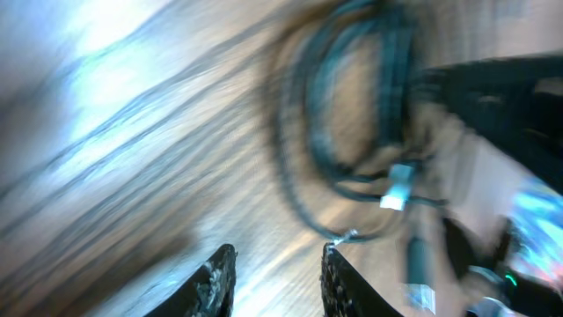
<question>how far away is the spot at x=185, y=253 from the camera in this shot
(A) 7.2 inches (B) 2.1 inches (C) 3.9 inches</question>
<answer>(C)</answer>
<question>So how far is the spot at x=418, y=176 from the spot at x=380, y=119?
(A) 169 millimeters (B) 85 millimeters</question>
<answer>(B)</answer>
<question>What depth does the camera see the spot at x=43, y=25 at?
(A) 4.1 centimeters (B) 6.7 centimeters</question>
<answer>(B)</answer>
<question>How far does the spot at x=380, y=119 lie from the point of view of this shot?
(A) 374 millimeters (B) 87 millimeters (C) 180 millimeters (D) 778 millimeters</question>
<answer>(C)</answer>
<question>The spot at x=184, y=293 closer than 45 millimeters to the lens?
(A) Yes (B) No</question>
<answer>(B)</answer>
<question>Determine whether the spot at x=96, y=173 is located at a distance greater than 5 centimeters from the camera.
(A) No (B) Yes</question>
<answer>(B)</answer>
